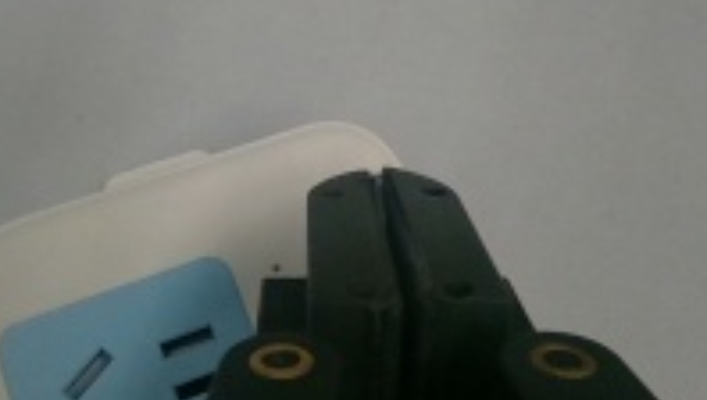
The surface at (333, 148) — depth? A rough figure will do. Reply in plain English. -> The z-distance from the camera to the surface at (333, 148) is 123 mm.
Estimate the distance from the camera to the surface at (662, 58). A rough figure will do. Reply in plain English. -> The surface at (662, 58) sits 173 mm from the camera.
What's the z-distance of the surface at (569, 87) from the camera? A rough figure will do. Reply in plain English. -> The camera is separated from the surface at (569, 87) by 167 mm.
